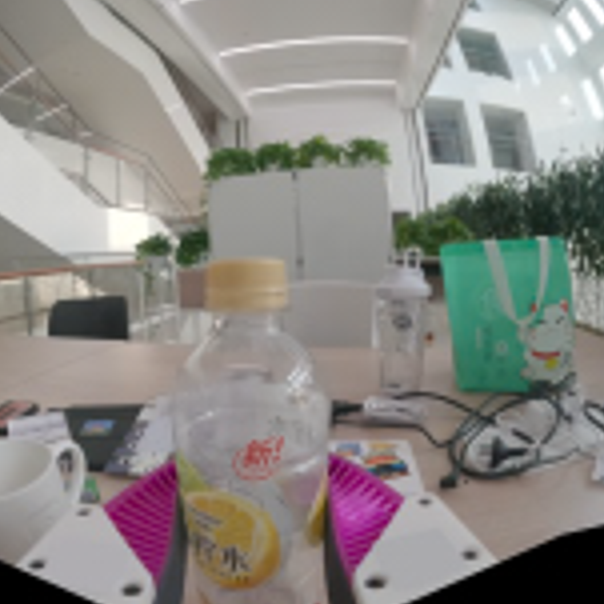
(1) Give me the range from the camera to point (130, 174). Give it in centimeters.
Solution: about 502.9cm
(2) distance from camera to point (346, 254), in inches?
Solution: about 113.0in
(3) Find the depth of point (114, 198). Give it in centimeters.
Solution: about 465.9cm
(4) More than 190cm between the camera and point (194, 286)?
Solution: yes
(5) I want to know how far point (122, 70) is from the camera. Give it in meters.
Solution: about 4.310m
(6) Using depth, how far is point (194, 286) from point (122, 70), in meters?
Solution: about 4.410m
